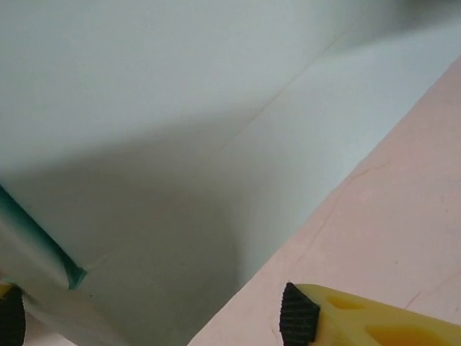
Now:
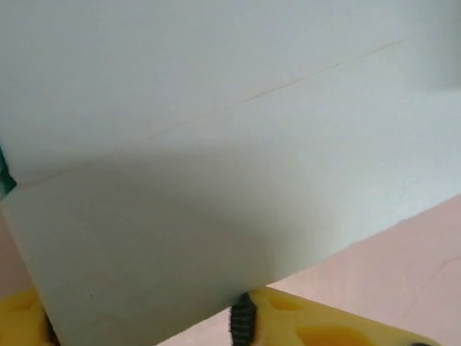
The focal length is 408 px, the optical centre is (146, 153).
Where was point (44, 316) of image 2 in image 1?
on the gripper
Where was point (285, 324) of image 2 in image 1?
on the gripper
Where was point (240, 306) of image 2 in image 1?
on the gripper
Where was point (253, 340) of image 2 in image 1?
on the gripper
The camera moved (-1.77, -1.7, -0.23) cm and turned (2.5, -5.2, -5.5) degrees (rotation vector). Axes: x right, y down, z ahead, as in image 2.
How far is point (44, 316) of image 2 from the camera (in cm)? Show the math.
Match in image 1: it moves with the camera, so can't triangulate
Estimated depth ≈ 7.6 cm
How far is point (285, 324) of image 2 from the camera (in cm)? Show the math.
Match in image 1: it moves with the camera, so can't triangulate
Estimated depth ≈ 7.0 cm
